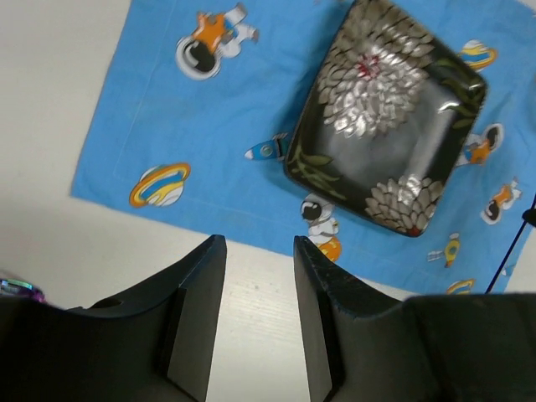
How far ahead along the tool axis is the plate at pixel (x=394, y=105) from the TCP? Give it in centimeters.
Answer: 21.5 centimetres.
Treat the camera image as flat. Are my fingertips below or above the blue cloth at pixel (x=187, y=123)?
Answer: Below.
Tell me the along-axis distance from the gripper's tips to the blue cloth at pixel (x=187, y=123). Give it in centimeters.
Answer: 15.9 centimetres.
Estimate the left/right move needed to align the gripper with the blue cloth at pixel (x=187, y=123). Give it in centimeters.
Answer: Left 6.8 centimetres.
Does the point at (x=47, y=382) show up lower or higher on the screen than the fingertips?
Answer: Lower.
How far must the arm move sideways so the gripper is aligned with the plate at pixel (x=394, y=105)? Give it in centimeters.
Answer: Right 13.6 centimetres.
